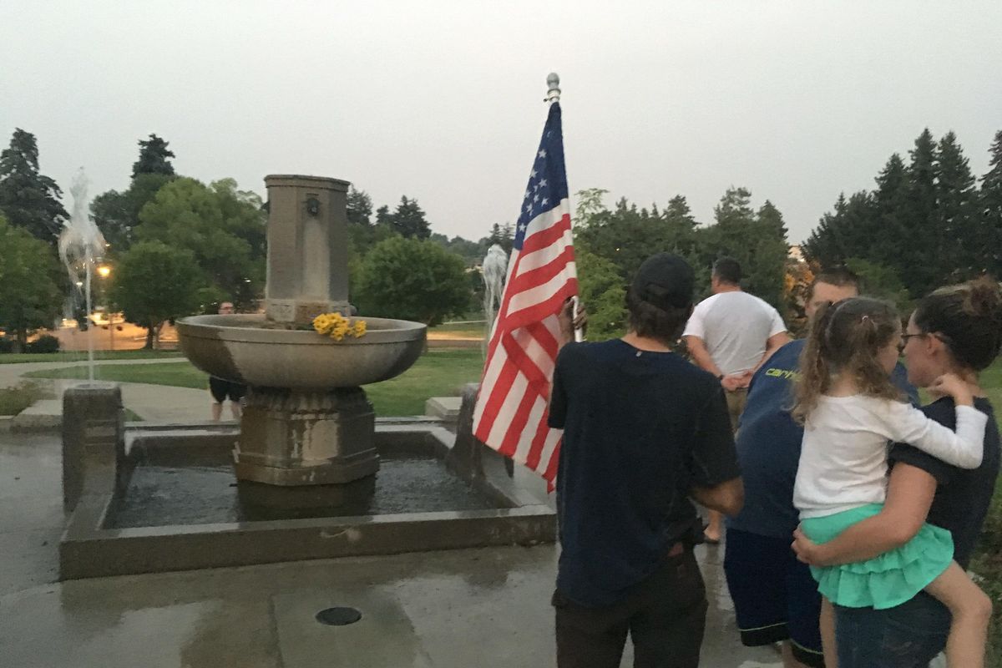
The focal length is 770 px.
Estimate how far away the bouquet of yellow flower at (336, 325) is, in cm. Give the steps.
Edges: (312, 319), (364, 335)
Real size ≈ 39.2 cm
Size in pixels = sqrt((364 - 312)^2 + (335 - 319)^2) = 54 px
Distance from the camera = focal length * real size / size in pixels = 770 * 39.2 / 54 = 559.0 cm
